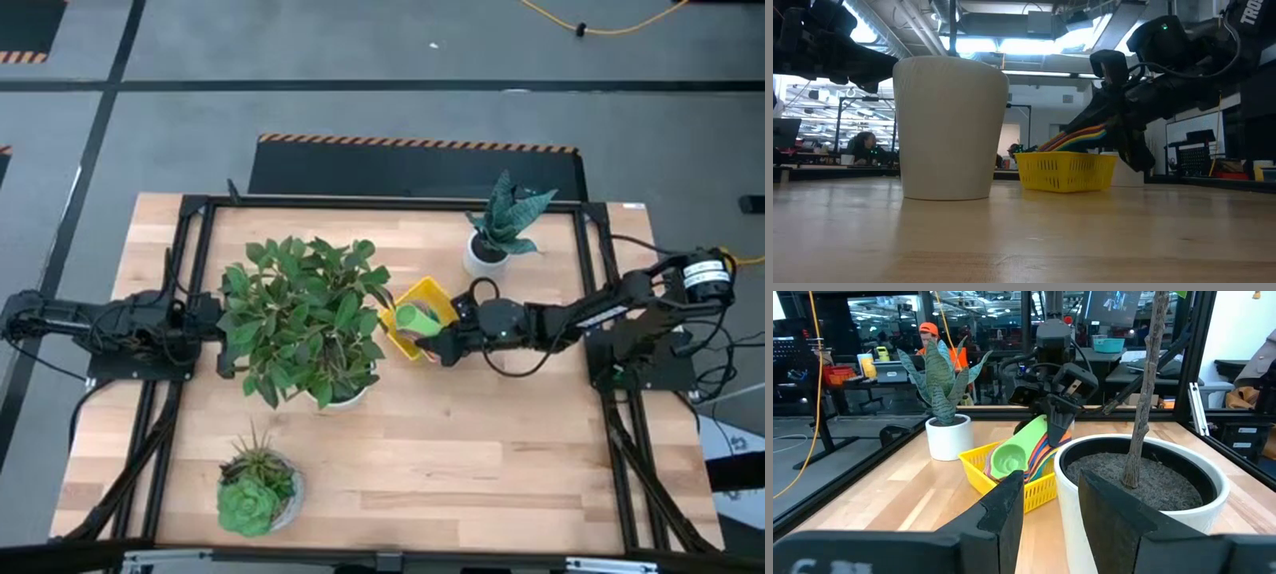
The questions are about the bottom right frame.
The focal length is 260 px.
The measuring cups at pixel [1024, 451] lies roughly 260 mm from the fingertips.
